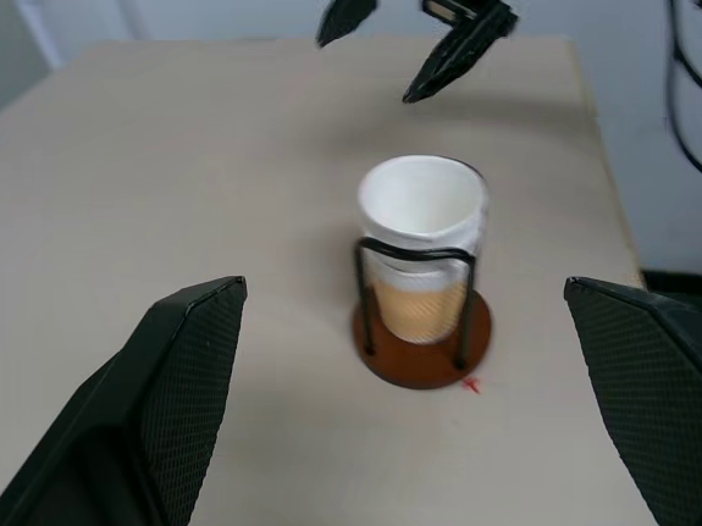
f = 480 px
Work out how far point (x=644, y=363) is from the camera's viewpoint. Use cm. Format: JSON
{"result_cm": 7.5}

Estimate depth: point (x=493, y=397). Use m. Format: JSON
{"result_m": 0.323}

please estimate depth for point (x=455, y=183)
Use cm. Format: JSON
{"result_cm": 29.4}

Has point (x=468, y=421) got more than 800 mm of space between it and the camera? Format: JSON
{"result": false}

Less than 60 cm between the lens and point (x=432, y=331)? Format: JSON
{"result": true}

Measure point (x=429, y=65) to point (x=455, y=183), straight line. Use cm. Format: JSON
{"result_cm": 7.1}

